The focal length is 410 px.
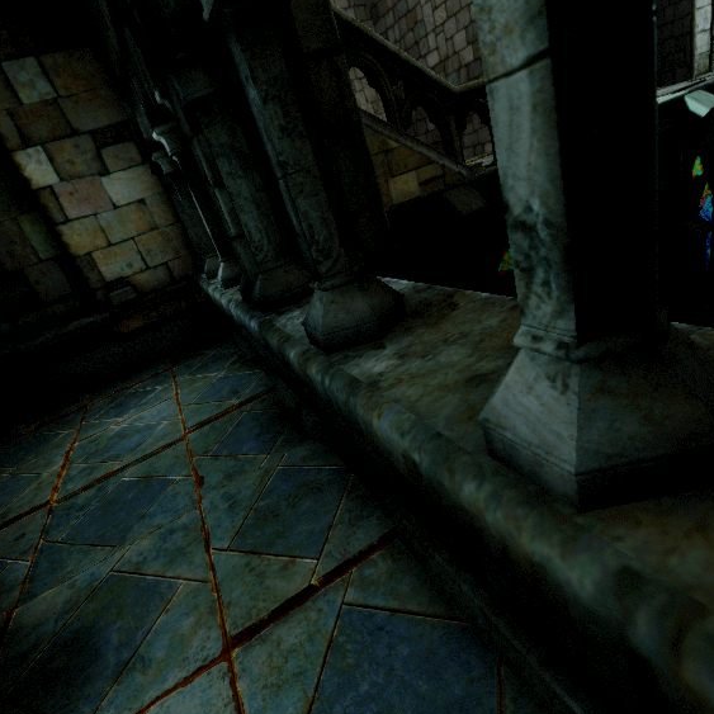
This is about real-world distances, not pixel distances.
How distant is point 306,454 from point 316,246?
1414mm

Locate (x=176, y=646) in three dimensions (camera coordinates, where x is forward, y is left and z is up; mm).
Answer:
(1591, 711, -1140)

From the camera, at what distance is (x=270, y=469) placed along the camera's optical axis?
238 cm

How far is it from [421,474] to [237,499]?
1.62 metres

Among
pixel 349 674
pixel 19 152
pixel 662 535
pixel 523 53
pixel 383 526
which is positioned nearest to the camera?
pixel 523 53

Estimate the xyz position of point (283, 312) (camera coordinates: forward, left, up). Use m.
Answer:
(2.17, 0.40, 0.24)

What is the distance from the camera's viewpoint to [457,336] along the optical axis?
1286 mm

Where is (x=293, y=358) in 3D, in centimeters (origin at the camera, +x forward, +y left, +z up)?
(164, 26, 0)

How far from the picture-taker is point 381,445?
109 centimetres

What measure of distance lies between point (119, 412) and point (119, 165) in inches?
110

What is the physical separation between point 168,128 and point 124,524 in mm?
2693

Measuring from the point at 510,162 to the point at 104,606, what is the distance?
2387 millimetres

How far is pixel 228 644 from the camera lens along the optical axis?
5.03ft

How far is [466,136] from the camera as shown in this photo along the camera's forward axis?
10.0 metres

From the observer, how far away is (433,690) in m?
1.23

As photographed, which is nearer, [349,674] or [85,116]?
[349,674]

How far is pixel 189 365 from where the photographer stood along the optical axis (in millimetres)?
4689

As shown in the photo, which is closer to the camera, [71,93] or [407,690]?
[407,690]

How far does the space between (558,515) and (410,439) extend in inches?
13.8

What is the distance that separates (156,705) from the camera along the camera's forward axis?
1412 mm

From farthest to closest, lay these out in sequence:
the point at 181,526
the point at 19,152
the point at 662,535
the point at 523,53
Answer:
the point at 19,152
the point at 181,526
the point at 662,535
the point at 523,53

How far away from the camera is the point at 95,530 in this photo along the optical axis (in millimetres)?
2451

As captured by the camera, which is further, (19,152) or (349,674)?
(19,152)
